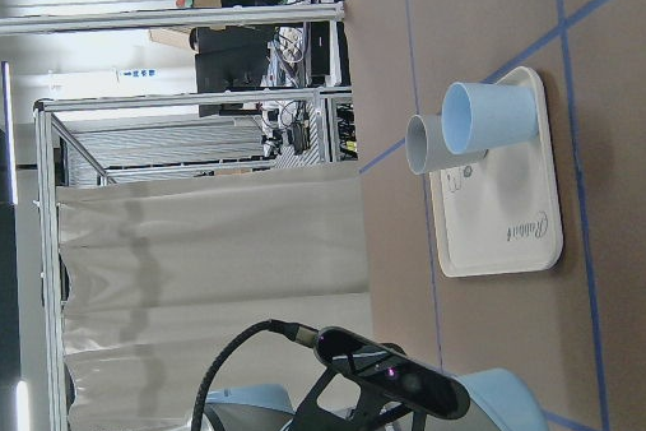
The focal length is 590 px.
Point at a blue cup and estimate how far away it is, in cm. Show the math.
Pixel: (487, 116)
Edge pixels: (489, 84), (489, 148)
Size in pixels = 148 − 84 = 64 px
Actual size ≈ 6.5 cm
Distance from the camera = focal length × actual size / size in pixels = 590 × 6.5 / 64 = 59.9 cm
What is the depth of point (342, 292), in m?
1.95
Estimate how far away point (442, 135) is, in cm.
71.6
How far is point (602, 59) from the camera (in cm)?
52.4
